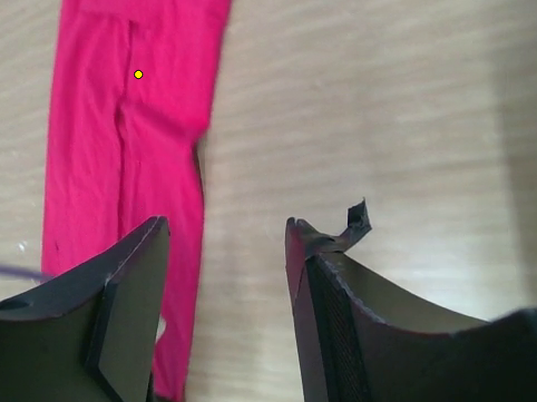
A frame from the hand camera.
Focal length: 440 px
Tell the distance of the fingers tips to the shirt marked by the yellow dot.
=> Approx. 31.6 cm
